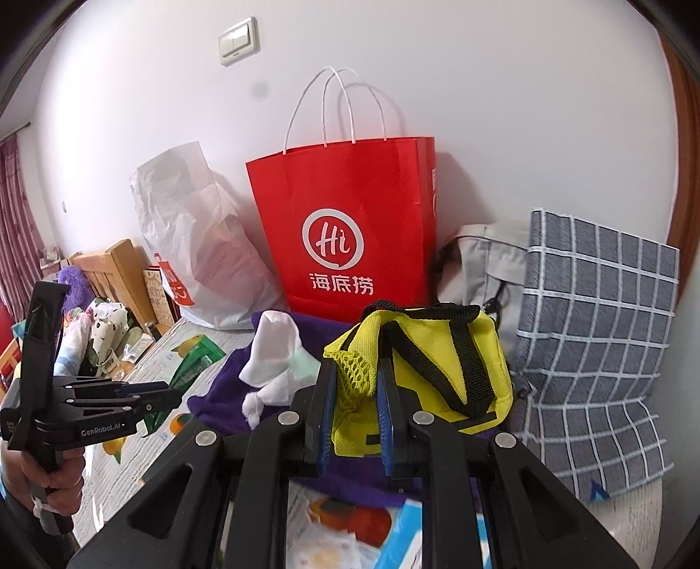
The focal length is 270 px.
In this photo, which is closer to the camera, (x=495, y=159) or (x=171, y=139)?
(x=495, y=159)

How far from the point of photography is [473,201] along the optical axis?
35.9 cm

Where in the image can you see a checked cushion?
(595, 332)

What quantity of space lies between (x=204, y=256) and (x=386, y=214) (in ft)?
0.870

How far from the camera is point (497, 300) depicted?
0.300m

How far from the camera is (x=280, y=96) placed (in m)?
0.345

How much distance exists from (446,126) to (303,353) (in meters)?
0.374

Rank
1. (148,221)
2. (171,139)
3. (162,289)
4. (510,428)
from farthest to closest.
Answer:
(162,289) → (171,139) → (148,221) → (510,428)

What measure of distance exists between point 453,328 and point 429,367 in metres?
0.029

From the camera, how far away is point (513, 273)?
275 mm

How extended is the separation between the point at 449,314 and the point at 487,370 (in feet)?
0.125

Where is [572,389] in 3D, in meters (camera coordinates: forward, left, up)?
(0.224, -0.251, -0.107)

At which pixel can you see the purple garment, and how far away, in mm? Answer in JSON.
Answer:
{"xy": [219, 389], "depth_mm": 307}

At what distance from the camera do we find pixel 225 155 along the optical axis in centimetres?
43.6

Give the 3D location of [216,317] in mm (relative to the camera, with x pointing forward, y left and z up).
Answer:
(416, 238, -35)

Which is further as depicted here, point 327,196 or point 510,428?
point 327,196

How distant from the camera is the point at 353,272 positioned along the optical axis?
35.2 cm

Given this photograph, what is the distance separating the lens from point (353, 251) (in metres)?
0.335

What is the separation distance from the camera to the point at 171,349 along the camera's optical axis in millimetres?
424
